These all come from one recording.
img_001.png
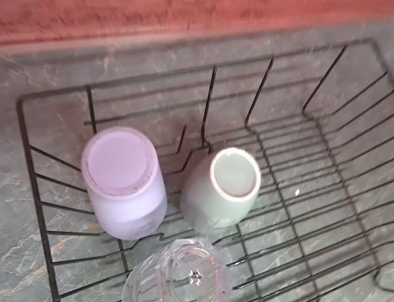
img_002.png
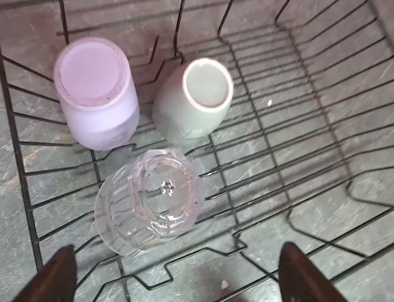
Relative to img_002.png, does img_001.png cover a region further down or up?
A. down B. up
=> B
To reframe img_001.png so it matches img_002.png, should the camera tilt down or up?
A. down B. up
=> A
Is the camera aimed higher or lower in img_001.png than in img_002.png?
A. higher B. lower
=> A
